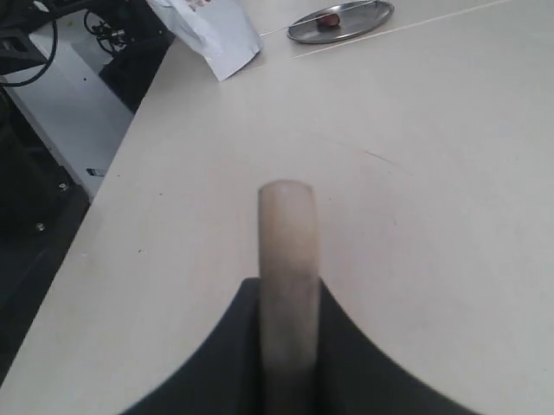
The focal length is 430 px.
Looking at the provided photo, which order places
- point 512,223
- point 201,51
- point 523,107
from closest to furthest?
1. point 512,223
2. point 523,107
3. point 201,51

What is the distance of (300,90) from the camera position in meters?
0.639

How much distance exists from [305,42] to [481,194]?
20.10 inches

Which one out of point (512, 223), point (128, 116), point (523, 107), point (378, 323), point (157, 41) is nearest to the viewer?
point (378, 323)

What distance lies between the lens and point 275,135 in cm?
55.0

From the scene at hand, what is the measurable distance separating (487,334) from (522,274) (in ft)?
0.189

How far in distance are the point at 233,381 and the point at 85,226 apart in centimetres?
47.5

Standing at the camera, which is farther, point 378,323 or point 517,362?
point 378,323

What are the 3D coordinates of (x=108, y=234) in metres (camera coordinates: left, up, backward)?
(0.182, -0.048, -0.469)

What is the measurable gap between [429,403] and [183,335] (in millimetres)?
300

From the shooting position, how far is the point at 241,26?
2.504 feet

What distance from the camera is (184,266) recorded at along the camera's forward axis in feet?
1.301

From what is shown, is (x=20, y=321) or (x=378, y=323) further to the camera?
(x=20, y=321)

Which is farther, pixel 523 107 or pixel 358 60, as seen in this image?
pixel 358 60

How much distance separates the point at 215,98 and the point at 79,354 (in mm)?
454

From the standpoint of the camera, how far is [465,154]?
426 millimetres

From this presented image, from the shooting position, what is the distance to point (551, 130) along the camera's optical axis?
0.421m

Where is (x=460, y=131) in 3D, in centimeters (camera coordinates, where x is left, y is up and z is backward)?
(-19.7, 6.3, -45.6)

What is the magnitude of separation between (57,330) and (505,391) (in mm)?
346

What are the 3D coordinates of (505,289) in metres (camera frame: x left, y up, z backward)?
(-0.159, -0.068, -0.298)

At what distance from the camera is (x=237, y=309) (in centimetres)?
9.8

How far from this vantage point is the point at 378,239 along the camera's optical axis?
363 mm

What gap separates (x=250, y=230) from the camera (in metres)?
0.414
